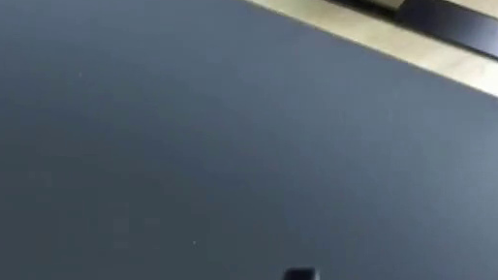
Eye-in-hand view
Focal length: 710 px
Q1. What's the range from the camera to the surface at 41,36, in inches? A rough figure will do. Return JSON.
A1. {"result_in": 27}

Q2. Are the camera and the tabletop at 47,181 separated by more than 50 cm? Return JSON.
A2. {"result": true}

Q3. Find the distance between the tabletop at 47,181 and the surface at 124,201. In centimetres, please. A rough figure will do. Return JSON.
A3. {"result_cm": 7}

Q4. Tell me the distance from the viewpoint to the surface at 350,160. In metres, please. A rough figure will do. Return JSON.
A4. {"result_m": 0.65}

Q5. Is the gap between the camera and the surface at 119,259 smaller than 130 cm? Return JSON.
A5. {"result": true}

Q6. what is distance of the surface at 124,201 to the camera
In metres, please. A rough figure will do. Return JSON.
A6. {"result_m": 0.68}

